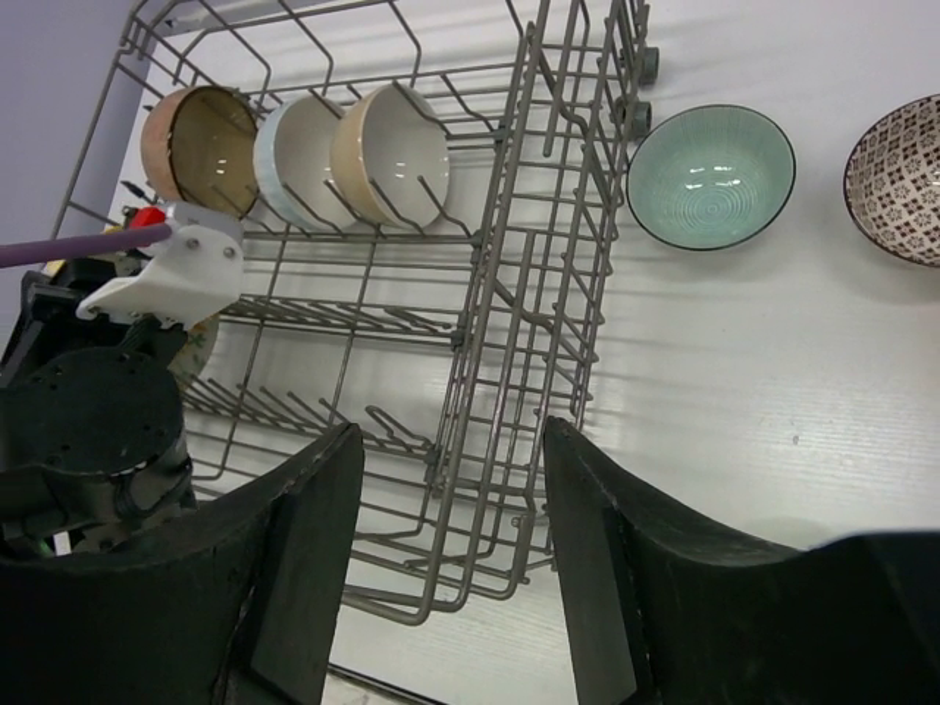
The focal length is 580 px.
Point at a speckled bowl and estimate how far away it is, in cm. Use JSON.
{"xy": [898, 179], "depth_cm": 39.5}
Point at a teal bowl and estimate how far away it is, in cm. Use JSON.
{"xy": [711, 176], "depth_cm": 43.7}
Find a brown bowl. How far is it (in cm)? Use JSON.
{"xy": [196, 147], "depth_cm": 56.1}
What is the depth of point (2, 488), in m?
0.22
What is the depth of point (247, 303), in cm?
57.8
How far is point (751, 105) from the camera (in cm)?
46.0
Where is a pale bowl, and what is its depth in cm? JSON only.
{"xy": [298, 154], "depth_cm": 49.9}
